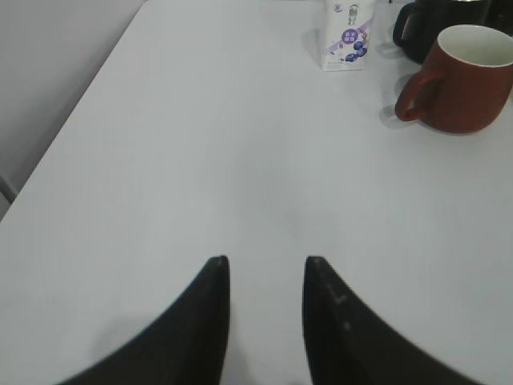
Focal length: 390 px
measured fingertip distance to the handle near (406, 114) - 347 mm
